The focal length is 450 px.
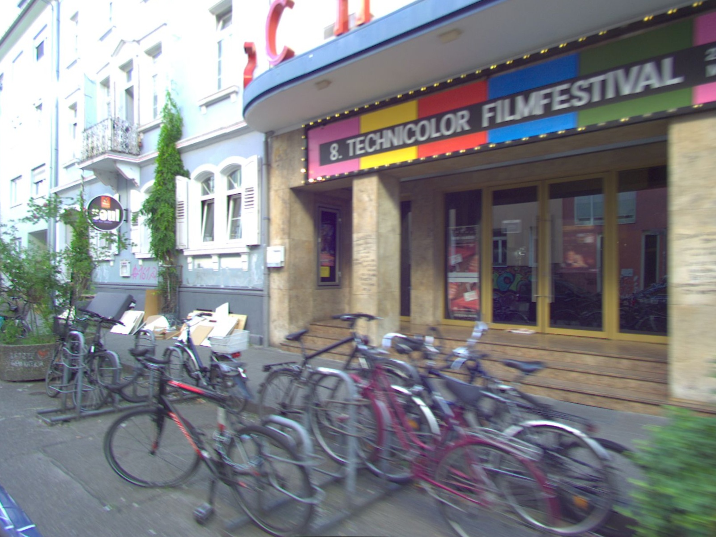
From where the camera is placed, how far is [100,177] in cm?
1280

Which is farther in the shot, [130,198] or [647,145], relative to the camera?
[130,198]

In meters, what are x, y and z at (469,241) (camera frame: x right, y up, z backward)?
(2.03, 0.48, -8.21)

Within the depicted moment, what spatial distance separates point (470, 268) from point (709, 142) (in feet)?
13.7

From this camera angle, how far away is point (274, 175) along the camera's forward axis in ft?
27.8

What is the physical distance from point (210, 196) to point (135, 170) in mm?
3474

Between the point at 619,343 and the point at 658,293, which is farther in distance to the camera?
the point at 658,293

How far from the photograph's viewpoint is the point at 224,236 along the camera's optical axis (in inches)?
388

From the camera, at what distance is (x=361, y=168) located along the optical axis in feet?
23.3

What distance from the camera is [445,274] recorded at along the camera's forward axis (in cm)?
846

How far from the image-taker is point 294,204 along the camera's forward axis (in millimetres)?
8313

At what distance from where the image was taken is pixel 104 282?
13.6 metres

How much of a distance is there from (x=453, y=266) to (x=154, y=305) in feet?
24.2

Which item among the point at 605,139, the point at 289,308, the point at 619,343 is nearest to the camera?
the point at 605,139

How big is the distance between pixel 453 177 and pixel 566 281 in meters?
18.7

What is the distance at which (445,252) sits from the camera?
8538 millimetres

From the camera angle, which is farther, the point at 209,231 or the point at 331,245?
the point at 209,231

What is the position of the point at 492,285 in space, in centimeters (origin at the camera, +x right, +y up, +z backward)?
(234, -28, -788)

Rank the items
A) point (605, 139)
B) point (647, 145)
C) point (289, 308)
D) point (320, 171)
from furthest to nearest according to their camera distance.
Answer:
point (289, 308) → point (320, 171) → point (647, 145) → point (605, 139)

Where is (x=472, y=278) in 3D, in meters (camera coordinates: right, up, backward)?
(2.07, -0.17, -8.14)

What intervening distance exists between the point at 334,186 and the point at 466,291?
307 centimetres

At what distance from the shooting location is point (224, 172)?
984cm

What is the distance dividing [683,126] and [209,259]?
8.62 meters
